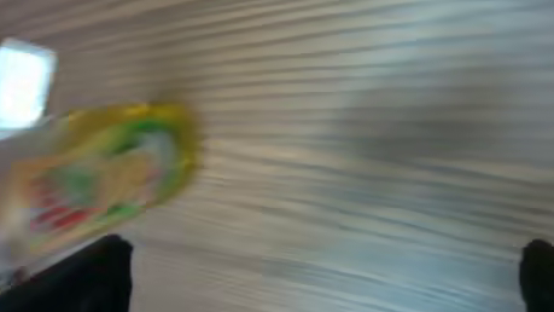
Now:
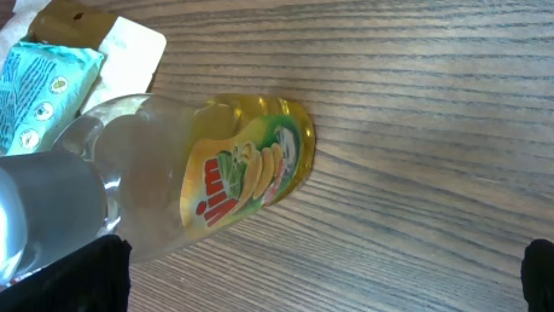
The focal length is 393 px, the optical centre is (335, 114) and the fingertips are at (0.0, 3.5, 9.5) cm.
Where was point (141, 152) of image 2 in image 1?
out of view
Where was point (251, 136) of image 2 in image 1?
[94, 147]
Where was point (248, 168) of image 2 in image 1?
[95, 178]
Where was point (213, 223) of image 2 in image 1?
[63, 233]
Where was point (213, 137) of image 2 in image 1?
[36, 157]
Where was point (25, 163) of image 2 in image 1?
out of view
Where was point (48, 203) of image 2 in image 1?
out of view
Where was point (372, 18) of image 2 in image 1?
[224, 12]
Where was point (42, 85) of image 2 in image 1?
out of view
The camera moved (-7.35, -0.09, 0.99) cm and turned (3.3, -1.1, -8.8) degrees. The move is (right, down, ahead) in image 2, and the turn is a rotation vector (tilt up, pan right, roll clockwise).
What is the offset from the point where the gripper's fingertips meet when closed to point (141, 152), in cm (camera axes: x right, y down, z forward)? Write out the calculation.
Match in image 1: out of view, so can't triangulate
Depth ≈ 12.4 cm
Right of the camera = (x - centre x) * depth / focal length = (141 - 335) * 12.4 / 393 = -6.1 cm
Down from the camera = (y - centre y) * depth / focal length = (152 - 114) * 12.4 / 393 = 1.2 cm
From the fingertips = (right, down, depth) - fingertips = (-6.1, 1.2, 12.4) - (0.0, 3.5, 9.5) = (-6.1, -2.3, 2.9) cm
Between the fingers? no
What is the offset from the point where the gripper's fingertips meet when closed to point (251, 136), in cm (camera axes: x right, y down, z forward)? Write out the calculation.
Match in image 1: (94, 147)
Lens distortion: small
With the camera's turn undone = (94, 147) rotated by (-3.3, 1.1, 8.8) degrees = (99, 133)
Shift in x = 99 - 251 = -152 px
Pixels from centre = 99 - 335 = -236 px
Depth = (focal length * move right - pixels from centre * move ahead) / shift = (393 * (-7.35) - (-236) * 0.99) / (-152) = (-2888.55 - (-233.64)) / (-152) = -2654.91 / (-152) = 17.5 cm
Right of the camera = (x - centre x) * depth / focal length = (251 - 335) * 17.5 / 393 = -3.7 cm
Down from the camera = (y - centre y) * depth / focal length = (136 - 114) * 17.5 / 393 = 1.0 cm
From the fingertips = (right, down, depth) - fingertips = (-3.7, 1.0, 17.5) - (0.0, 3.5, 9.5) = (-3.7, -2.5, 8.0) cm
Between the fingers? no
